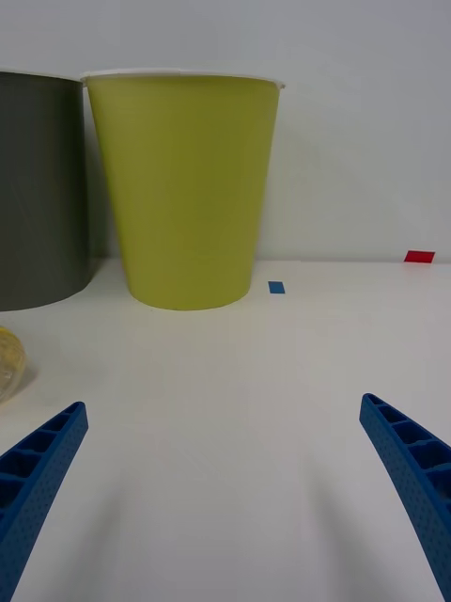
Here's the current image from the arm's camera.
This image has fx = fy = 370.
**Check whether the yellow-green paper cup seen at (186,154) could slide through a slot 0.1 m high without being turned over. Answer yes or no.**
no

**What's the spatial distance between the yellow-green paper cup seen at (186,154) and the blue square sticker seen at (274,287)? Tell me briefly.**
Somewhere around 0.212 m.

